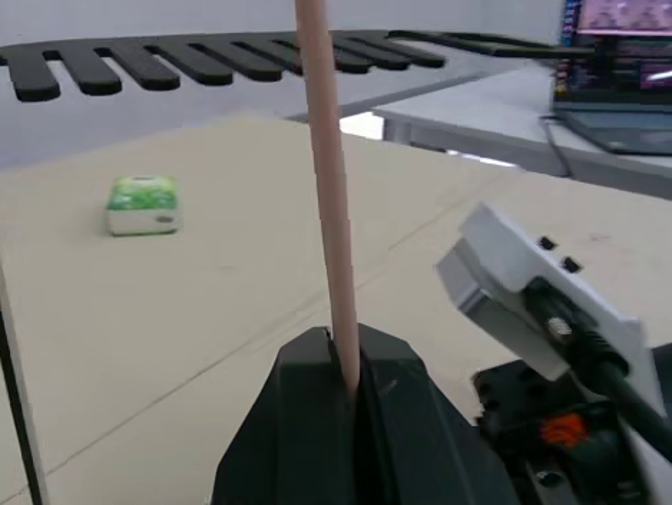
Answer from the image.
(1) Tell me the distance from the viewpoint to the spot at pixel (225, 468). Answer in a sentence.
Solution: The camera is separated from the spot at pixel (225, 468) by 6.3 centimetres.
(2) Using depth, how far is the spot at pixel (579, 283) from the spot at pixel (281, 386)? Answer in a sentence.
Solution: A string stretched from the spot at pixel (579, 283) to the spot at pixel (281, 386) would measure 10.4 centimetres.
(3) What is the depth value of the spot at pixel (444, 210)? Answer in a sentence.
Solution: The camera sees the spot at pixel (444, 210) at a depth of 52.1 centimetres.
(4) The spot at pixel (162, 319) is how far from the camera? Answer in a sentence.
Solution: Along the camera's viewing axis, the spot at pixel (162, 319) is 33.3 centimetres out.
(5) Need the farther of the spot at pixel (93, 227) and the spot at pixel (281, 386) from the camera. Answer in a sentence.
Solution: As for the spot at pixel (93, 227) and the spot at pixel (281, 386), the farther away is the spot at pixel (93, 227).
